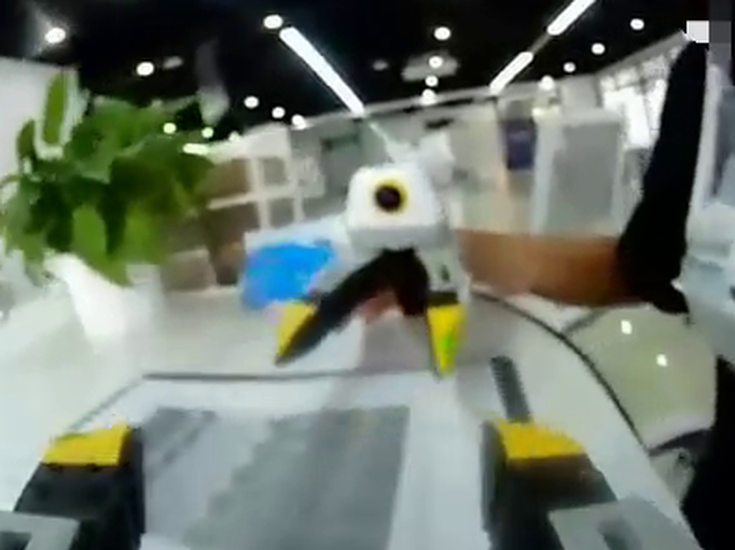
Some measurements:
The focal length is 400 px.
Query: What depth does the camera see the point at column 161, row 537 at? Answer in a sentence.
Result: The point at column 161, row 537 is at a depth of 14.5 cm.
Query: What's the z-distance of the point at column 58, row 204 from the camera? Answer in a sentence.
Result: The depth of the point at column 58, row 204 is 35.3 cm.
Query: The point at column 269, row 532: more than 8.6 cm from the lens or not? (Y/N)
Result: Y
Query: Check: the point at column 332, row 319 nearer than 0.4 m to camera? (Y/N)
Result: Y
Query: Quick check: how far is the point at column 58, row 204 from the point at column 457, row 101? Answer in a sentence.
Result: Between the point at column 58, row 204 and the point at column 457, row 101, the distance is 541.1 cm.
